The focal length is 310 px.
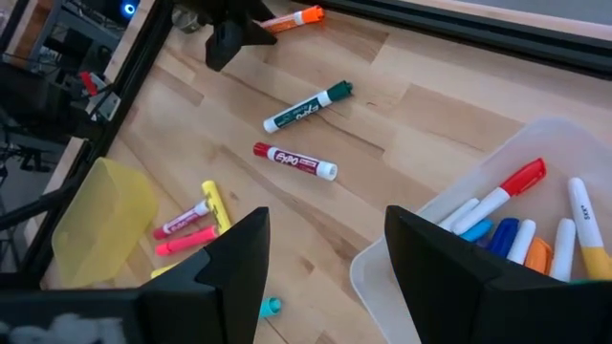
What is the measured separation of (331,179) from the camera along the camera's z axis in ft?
1.111

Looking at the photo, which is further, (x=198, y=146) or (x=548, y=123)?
(x=198, y=146)

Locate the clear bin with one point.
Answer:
(381, 277)

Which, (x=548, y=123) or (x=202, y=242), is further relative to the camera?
(x=202, y=242)

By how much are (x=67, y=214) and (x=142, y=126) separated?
19.7 cm

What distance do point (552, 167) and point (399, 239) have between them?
0.227 meters

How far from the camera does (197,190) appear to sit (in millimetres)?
461

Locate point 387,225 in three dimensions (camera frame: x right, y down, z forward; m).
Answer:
(0.028, 0.019, 0.104)

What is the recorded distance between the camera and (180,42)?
581 mm

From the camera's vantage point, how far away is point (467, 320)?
0.063 meters

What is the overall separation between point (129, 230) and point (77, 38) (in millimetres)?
2757

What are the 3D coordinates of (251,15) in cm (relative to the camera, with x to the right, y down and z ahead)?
(-7.2, -21.8, 43.5)

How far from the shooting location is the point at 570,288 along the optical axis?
42 millimetres

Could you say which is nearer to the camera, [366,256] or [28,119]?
[366,256]

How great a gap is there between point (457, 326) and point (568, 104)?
0.269 metres

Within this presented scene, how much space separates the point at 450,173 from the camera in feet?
0.930

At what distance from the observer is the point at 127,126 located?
616 mm

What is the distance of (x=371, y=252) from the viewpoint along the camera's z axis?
295 millimetres
